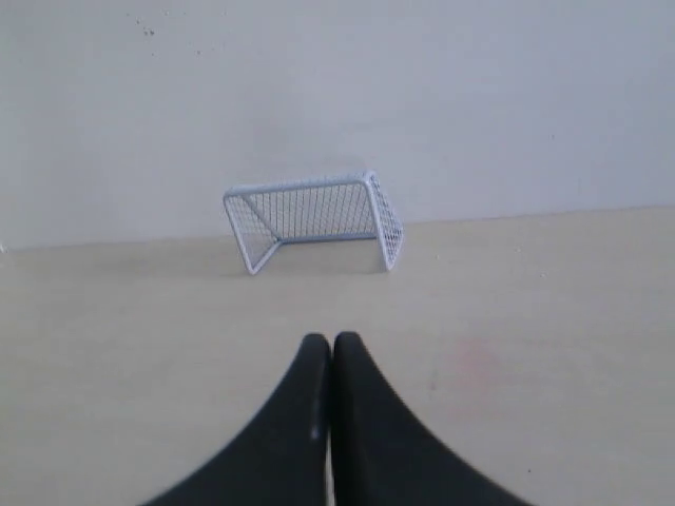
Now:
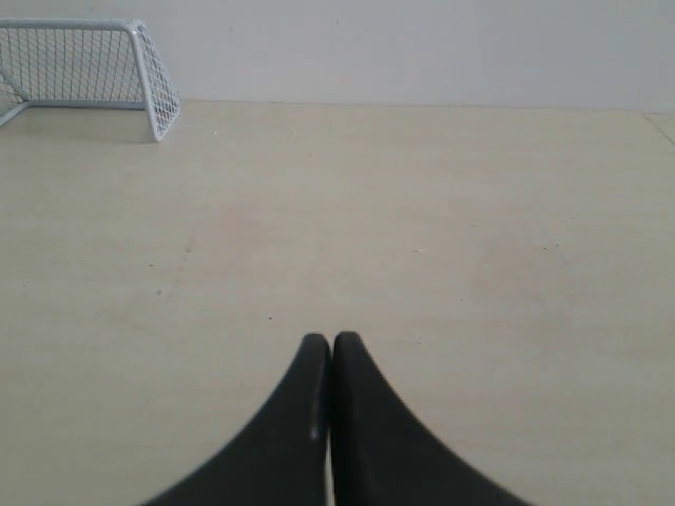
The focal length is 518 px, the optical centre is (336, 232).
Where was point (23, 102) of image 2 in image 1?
[278, 241]
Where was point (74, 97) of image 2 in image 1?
[316, 233]
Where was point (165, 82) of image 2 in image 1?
[392, 217]
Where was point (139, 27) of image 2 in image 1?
[371, 177]
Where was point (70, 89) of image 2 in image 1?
[313, 227]
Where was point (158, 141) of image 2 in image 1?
[389, 270]
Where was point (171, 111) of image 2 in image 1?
[397, 240]
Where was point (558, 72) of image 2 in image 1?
out of view
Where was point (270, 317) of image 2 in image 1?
[528, 471]
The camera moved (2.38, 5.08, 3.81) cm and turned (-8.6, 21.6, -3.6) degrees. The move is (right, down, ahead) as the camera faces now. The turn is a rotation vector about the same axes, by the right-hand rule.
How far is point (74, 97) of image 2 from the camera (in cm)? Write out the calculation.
In image 1: (316, 233)
Lens distortion: small
Corrected for the turn = (316, 233) rotated by (8.6, -21.6, 3.6) degrees = (108, 142)
Shift in y = 142 - 97 = 45 px
Pixels from centre = 142 - 232 = -90 px
Depth = (focal length · move down - pixels from centre · move ahead) / shift = (518 · 5.08 - (-90) · 3.81) / 45 = (2631.44 - (-342.9)) / 45 = 2974.34 / 45 = 66.1 cm
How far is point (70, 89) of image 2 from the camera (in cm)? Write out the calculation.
In image 1: (313, 227)
Lens distortion: small
Corrected for the turn = (313, 227) rotated by (8.6, -21.6, 3.6) degrees = (105, 135)
Shift in y = 135 - 89 = 46 px
Pixels from centre = 135 - 232 = -97 px
Depth = (focal length · move down - pixels from centre · move ahead) / shift = (518 · 5.08 - (-97) · 3.81) / 46 = (2631.44 - (-369.57)) / 46 = 3001.01 / 46 = 65.2 cm
